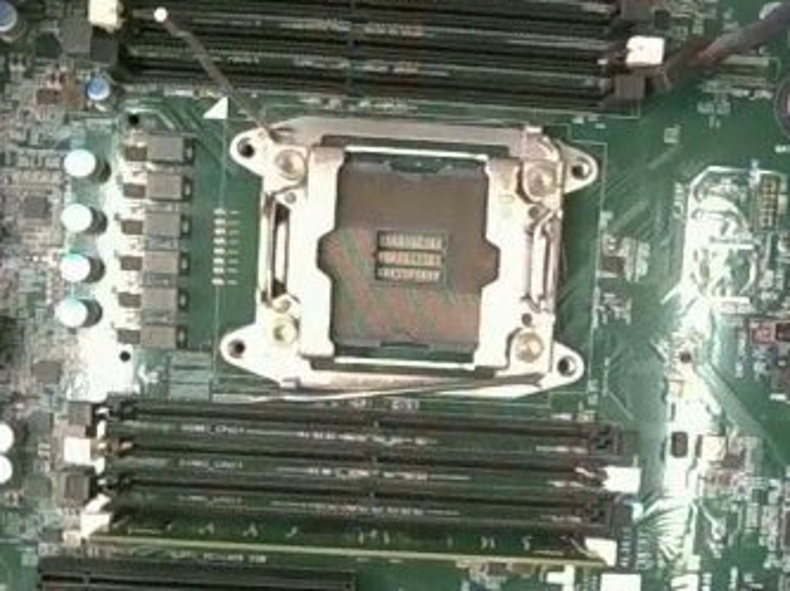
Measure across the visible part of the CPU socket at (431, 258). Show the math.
Real size ≈ 8.4 cm
Edge pixels: (259, 250), (558, 265)
Size in pixels = sqrt((558 - 259)^2 + (265 - 250)^2) = 299 px
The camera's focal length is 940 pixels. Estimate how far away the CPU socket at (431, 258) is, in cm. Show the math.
Depth = focal length * real size / size in pixels = 940 * 8.4 / 299 = 26.4 cm
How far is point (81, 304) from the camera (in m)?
0.259
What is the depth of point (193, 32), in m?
0.257
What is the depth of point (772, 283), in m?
0.270
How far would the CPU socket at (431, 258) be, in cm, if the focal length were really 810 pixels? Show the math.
Depth = focal length * real size / size in pixels = 810 * 8.4 / 299 = 22.8 cm
